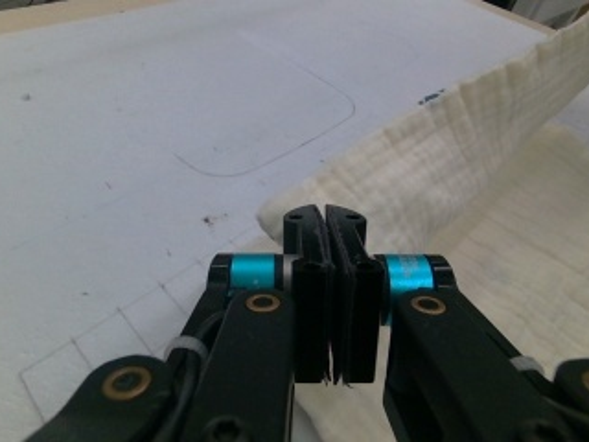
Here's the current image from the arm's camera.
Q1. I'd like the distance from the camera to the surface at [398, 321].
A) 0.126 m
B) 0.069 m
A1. B

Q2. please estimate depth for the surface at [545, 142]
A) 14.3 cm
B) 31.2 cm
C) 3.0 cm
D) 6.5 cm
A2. B

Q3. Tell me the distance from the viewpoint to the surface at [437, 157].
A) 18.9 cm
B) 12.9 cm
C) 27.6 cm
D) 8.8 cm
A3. A

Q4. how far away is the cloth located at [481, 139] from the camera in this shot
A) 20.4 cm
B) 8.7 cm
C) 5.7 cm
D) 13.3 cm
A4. A

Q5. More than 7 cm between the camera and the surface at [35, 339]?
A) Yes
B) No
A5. A

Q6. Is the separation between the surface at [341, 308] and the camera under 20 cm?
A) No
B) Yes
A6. B

